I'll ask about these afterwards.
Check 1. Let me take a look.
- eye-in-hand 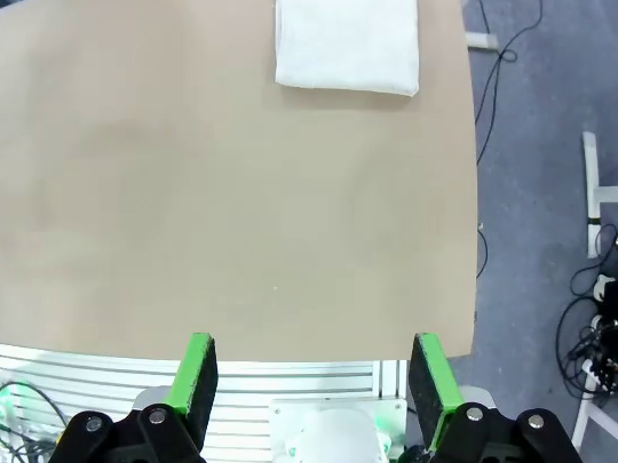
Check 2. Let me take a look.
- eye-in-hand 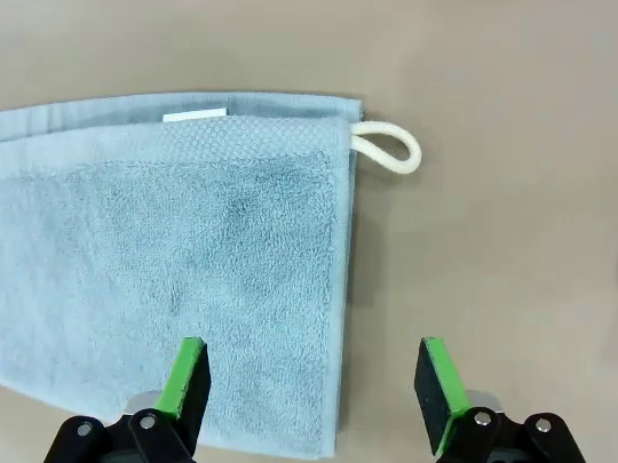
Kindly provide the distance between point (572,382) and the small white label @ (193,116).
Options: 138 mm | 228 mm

228 mm

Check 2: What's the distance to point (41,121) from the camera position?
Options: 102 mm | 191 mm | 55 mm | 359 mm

191 mm

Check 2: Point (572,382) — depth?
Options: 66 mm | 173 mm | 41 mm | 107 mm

173 mm

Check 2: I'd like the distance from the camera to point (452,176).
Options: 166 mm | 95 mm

166 mm

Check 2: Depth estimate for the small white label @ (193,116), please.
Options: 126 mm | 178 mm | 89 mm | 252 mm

178 mm

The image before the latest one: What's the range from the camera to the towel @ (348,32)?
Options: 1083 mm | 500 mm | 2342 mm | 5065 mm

500 mm

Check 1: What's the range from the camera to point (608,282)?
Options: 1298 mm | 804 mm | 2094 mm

1298 mm

